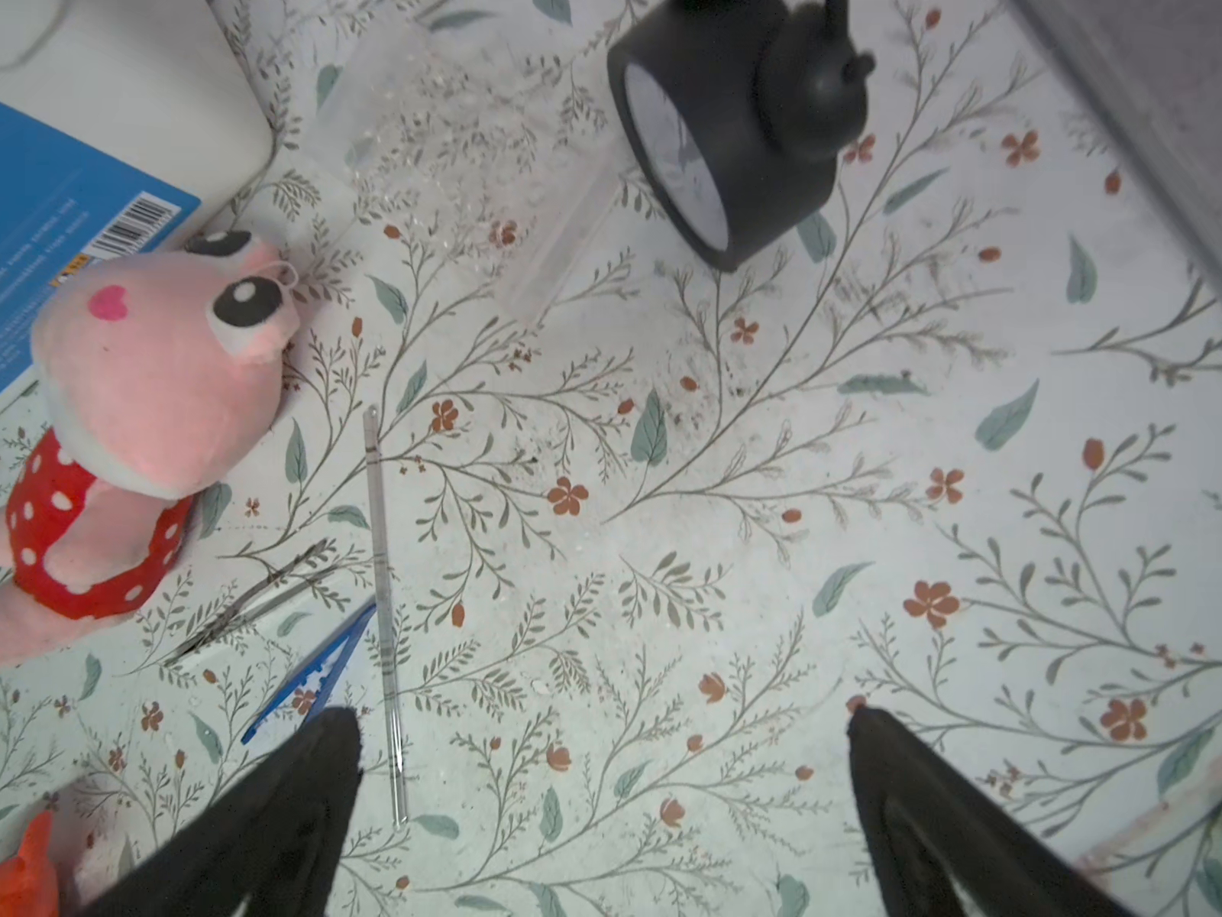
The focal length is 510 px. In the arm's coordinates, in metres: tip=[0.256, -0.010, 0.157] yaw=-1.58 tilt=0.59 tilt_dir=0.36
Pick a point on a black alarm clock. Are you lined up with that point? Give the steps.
Black alarm clock: pixel (735, 78)
Going straight down, the gripper lands at: (674, 588)
Gap right in the image ~ 0.029 m
Gap up in the image ~ 0.156 m
Image right, in the arm's axes = (cos(yaw), sin(yaw)) = (cos(-1.58), sin(-1.58)) = (-0.009, -1.000)
Image up, in the arm's axes = (-sin(yaw), cos(yaw)) = (1.000, -0.009)
Move = gap right * image right + gap up * image up = 0.029 * (-0.009, -1.000) + 0.156 * (1.000, -0.009) = (0.156, -0.030) m
Goal = tip + move = (0.256, -0.010) + (0.156, -0.030) = (0.412, -0.040) m
Length of the move = sqrt(0.156**2 + (-0.030)**2) = 0.159 m
Lined up (within 0.02 m)? 0.159 >= 0.02, so no
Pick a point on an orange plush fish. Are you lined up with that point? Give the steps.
Orange plush fish: pixel (12, 889)
Going straight down, the gripper lands at: (674, 588)
Gap right in the image ~ -0.333 m
Gap up in the image ~ -0.146 m
Image right, in the arm's axes = (cos(yaw), sin(yaw)) = (cos(-1.58), sin(-1.58)) = (-0.009, -1.000)
Image up, in the arm's axes = (-sin(yaw), cos(yaw)) = (1.000, -0.009)
Move = gap right * image right + gap up * image up = -0.333 * (-0.009, -1.000) + (-0.146) * (1.000, -0.009) = (-0.143, 0.334) m
Goal = tip + move = (0.256, -0.010) + (-0.143, 0.334) = (0.113, 0.324) m
Length of the move = sqrt((-0.143)**2 + 0.334**2) = 0.363 m
Lined up (within 0.02 m)? 0.363 >= 0.02, so no
